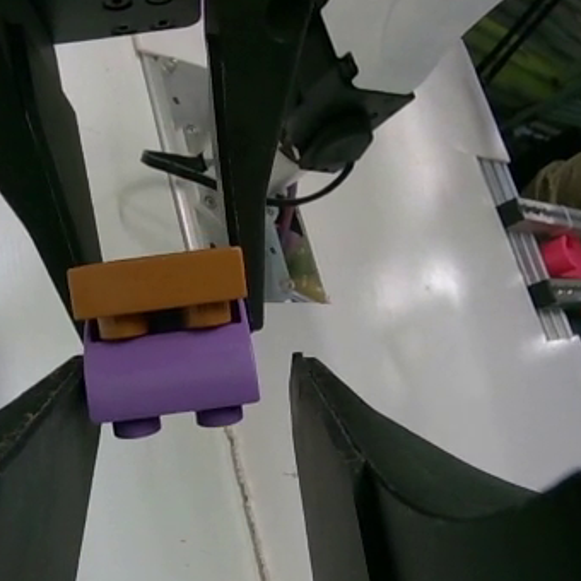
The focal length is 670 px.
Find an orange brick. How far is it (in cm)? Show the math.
Pixel: (204, 275)
Opposite edges: (70, 295), (242, 271)
Apparent size = sqrt((242 - 70)^2 + (295 - 271)^2) = 174 px
Actual size ≈ 3.2 cm
Depth = focal length * actual size / apparent size = 670 * 3.2 / 174 = 12.3 cm
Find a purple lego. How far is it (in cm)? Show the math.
Pixel: (146, 378)
Opposite edges: (85, 383), (253, 361)
Apparent size = sqrt((253 - 85)^2 + (383 - 361)^2) = 169 px
Actual size ≈ 3.1 cm
Depth = focal length * actual size / apparent size = 670 * 3.1 / 169 = 12.3 cm
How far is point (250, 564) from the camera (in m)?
0.40
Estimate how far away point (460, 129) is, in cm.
83.9
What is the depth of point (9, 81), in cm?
11.7
